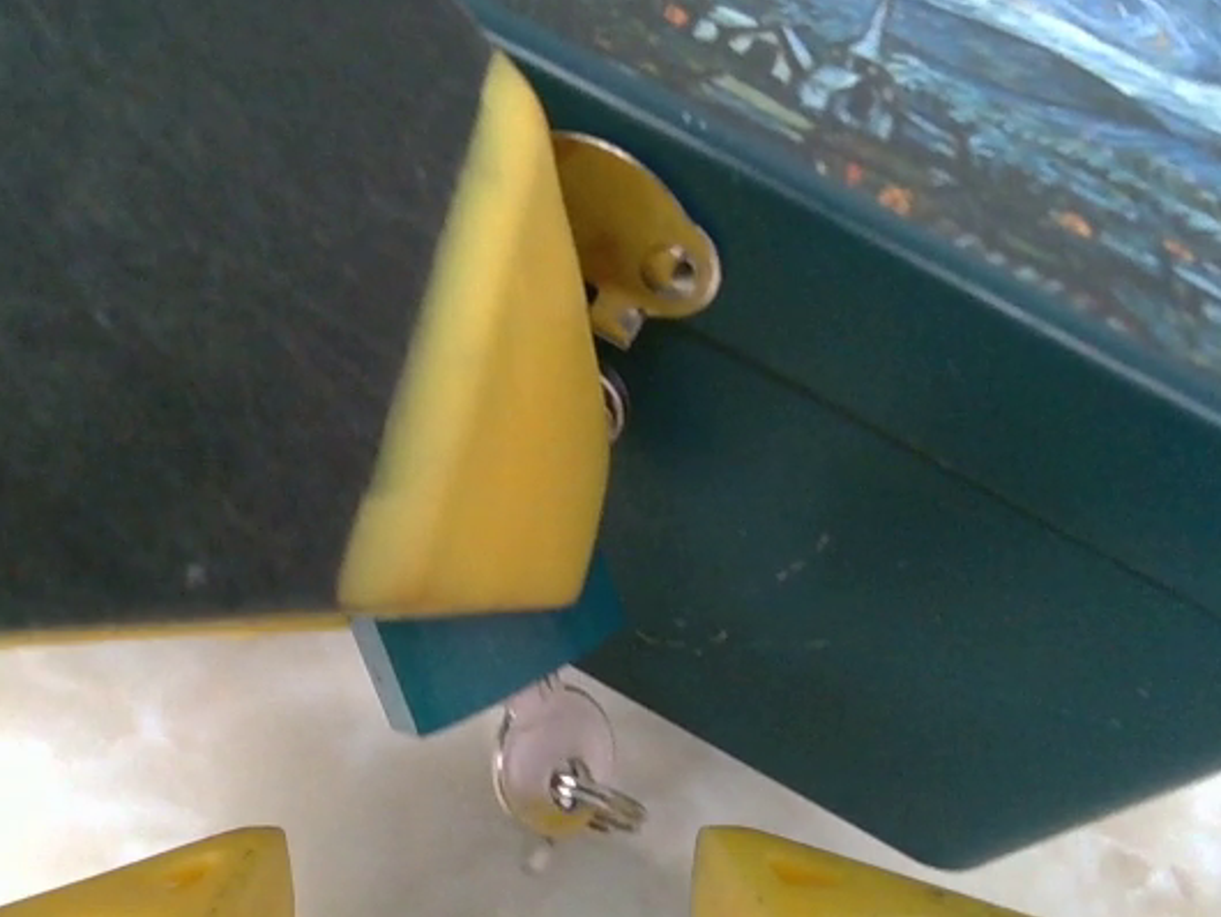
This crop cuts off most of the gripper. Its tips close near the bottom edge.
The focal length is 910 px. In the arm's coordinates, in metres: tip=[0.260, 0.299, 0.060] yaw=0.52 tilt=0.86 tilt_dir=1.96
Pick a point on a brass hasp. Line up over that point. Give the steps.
Brass hasp: at (639, 224)
Spot straight below the gripper: (443, 888)
Offset right in the image: about 0.006 m
Offset up in the image: about 0.049 m
Image right, in the arm's axes = (cos(yaw), sin(yaw)) = (cos(0.52), sin(0.52)) = (0.868, 0.497)
Image up, in the arm's axes = (-sin(yaw), cos(yaw)) = (-0.497, 0.868)
Move = offset right * image right + offset up * image up = 0.006 * (0.868, 0.497) + 0.049 * (-0.497, 0.868) = (-0.019, 0.046) m
Goal = tip + move = (0.260, 0.299) + (-0.019, 0.046) = (0.241, 0.345) m
Length of the move = sqrt((-0.019)^2 + 0.046^2) = 0.050 m
Lined up before the move (within 0.02 m)? 0.050 >= 0.02, so no
